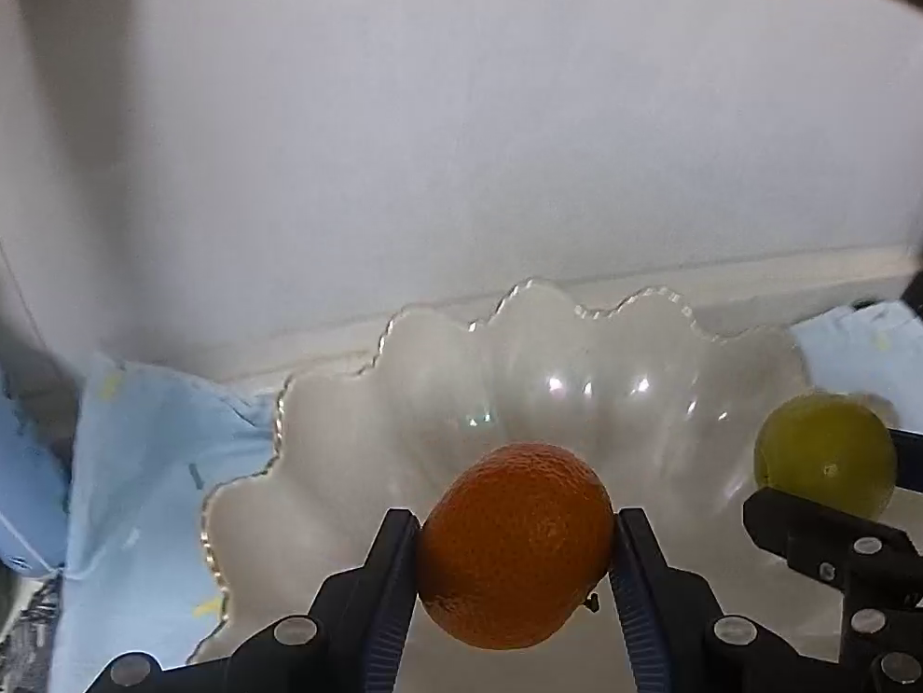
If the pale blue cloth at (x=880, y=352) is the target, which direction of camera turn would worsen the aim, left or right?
Left
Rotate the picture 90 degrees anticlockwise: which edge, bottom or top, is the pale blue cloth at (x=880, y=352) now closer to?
Top
